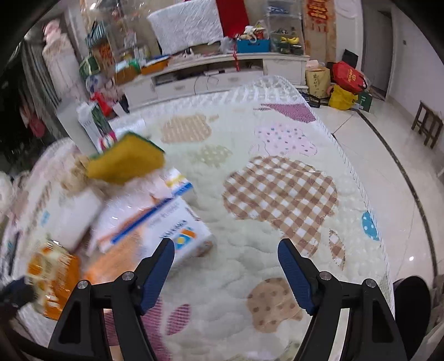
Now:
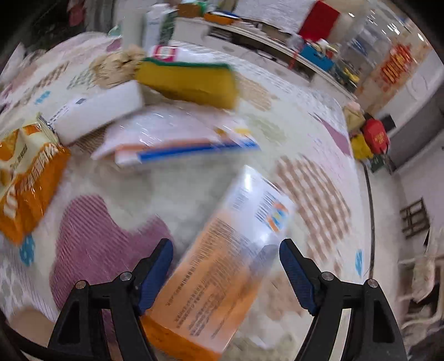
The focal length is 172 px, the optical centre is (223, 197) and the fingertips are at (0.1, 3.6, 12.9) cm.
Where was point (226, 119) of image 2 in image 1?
[159, 178]
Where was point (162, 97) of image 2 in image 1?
[115, 185]
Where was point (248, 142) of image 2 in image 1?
[182, 187]
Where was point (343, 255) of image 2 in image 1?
[341, 231]
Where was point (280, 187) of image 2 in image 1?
[235, 205]
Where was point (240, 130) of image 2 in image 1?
[173, 181]
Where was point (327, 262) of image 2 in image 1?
[324, 250]
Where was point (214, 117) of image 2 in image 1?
[150, 182]
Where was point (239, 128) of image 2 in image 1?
[172, 179]
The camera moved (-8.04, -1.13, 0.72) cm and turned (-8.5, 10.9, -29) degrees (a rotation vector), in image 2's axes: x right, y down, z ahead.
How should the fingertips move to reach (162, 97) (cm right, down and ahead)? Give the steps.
Match in image 1: (115, 185)
Lens distortion: too large to triangulate
Depth ≈ 13.5 cm
Right of the camera ≈ -5.8 cm
Down from the camera ≈ -9.4 cm
From the fingertips = (right, down, depth) - fingertips = (-5.8, -9.4, 13.5) - (0.1, 3.6, 12.9) = (-5.9, -13.0, 0.6) cm
Between the fingers? no
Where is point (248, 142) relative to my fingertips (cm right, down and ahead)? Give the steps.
Match in image 1: (182, 187)
Lens distortion: small
Corrected for the turn = (182, 187) rotated by (8.5, -10.9, 29) degrees = (163, 131)
Parallax in x = 163 - 248 = -85 px
Pixels from centre = 163 - 223 = -60 px
Depth = (focal length × move right - pixels from centre × move ahead) / parallax = (172 × (-8.04) - (-60) × 0.72) / (-85) = (-1382.88 - (-43.2)) / (-85) = -1339.68 / (-85) = 15.8 cm
Right of the camera ≈ 2.4 cm
Down from the camera ≈ -5.3 cm
From the fingertips = (right, down, depth) - fingertips = (2.4, -5.3, 15.8) - (0.1, 3.6, 12.9) = (2.3, -8.9, 2.9) cm
Between the fingers? no
